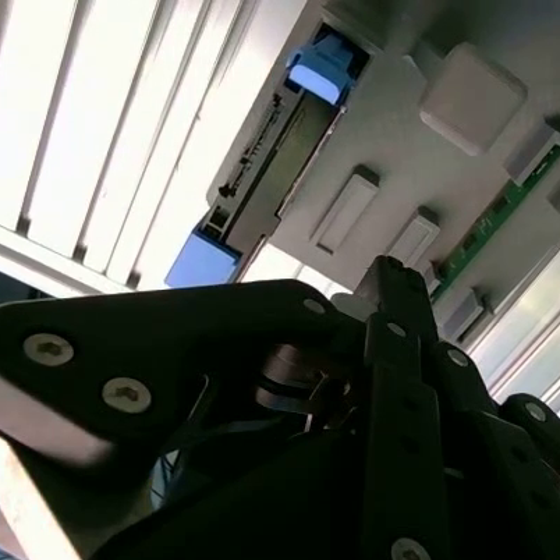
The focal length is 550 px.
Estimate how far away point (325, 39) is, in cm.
24.9
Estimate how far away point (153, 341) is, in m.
0.092
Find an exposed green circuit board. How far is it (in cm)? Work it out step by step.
Location: (514, 194)
Edge pixels: (440, 280), (555, 145)
Size in pixels = √((555 - 440)² + (280 - 145)²) = 177 px
Actual size ≈ 10.4 cm
Depth = focal length × actual size / size in pixels = 550 × 10.4 / 177 = 32.3 cm
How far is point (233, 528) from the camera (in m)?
0.068
